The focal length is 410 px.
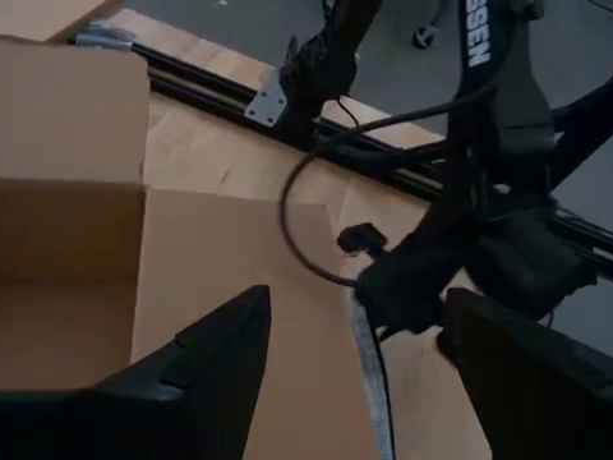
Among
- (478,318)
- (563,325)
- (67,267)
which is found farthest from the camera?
(563,325)

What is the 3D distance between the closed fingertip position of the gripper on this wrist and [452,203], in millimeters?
257

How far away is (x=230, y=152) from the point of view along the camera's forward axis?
630mm

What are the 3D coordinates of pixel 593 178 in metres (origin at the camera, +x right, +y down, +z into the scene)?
(1.642, -0.296, 2.287)

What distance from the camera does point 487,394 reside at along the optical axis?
0.277ft

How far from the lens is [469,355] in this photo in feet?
0.301

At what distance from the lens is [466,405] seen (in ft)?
1.629

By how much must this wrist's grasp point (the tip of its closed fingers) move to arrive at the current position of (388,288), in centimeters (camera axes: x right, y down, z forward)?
(5.9, 3.2, 25.8)

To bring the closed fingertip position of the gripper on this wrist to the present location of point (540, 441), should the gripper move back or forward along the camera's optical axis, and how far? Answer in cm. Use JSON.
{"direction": "back", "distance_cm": 4.1}

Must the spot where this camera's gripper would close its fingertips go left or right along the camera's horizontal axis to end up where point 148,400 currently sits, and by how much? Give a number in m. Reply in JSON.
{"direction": "left", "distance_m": 0.032}

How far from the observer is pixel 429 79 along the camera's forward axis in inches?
96.99

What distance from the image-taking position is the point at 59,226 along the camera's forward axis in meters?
0.366

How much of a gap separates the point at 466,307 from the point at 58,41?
0.817 meters

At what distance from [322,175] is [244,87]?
20.1 centimetres

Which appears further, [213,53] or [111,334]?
[213,53]

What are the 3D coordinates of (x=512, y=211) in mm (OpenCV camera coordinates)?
(158, -14, 310)

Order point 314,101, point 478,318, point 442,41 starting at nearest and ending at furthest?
point 478,318 → point 314,101 → point 442,41

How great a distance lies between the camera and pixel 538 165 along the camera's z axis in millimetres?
305

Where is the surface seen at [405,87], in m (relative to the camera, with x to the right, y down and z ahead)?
(0.564, -0.811, 2.336)

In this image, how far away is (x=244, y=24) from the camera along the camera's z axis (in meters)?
2.288

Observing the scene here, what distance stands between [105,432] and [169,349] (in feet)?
0.106

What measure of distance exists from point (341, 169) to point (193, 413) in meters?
0.636

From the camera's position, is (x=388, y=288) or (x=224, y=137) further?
(x=224, y=137)

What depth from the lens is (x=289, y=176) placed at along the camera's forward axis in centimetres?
63.4

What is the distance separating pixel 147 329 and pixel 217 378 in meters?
0.232

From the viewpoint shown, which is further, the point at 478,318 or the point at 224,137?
the point at 224,137
